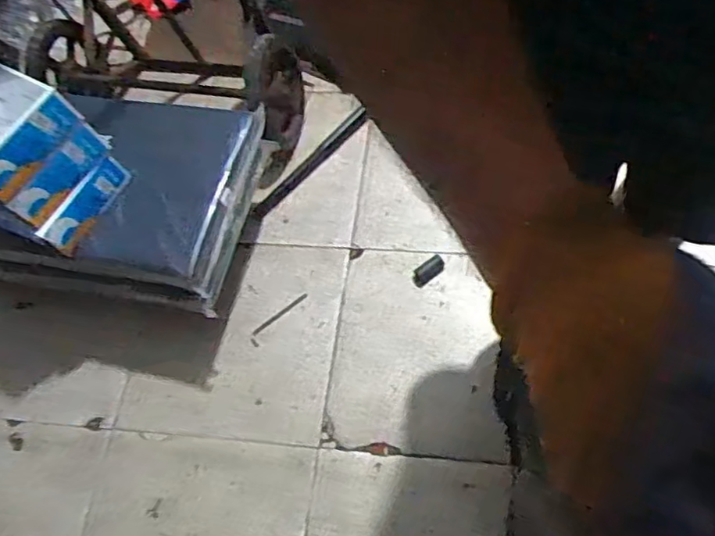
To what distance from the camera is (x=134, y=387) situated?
1206 millimetres

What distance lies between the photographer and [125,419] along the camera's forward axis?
1.20 m

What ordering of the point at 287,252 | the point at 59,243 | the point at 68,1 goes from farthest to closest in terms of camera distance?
1. the point at 68,1
2. the point at 287,252
3. the point at 59,243

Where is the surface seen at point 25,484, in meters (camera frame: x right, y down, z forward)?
(-0.599, 0.394, 1.196)

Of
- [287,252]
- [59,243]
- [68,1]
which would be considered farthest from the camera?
[68,1]

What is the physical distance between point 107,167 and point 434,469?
0.77 metres

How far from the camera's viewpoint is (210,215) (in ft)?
3.48

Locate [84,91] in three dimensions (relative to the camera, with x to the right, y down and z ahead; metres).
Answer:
(-0.576, -0.378, 1.390)

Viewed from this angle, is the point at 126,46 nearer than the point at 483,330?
No

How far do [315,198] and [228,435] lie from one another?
1.705ft

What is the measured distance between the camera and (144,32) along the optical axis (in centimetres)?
160.3

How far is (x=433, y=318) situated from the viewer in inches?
46.99

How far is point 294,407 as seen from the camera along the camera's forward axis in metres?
1.16

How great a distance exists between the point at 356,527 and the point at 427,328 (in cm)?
37.6

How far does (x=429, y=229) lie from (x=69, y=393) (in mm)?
776

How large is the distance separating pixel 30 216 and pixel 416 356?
0.68 m

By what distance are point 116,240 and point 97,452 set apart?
1.308 feet

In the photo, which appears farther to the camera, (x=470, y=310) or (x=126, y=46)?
(x=126, y=46)

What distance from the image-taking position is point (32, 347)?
50.19 inches

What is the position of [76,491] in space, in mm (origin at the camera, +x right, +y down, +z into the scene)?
(-503, 405, 1176)

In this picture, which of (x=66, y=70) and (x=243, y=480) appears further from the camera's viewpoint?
(x=66, y=70)

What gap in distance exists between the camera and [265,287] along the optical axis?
127.4cm

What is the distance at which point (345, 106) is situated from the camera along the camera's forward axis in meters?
1.42
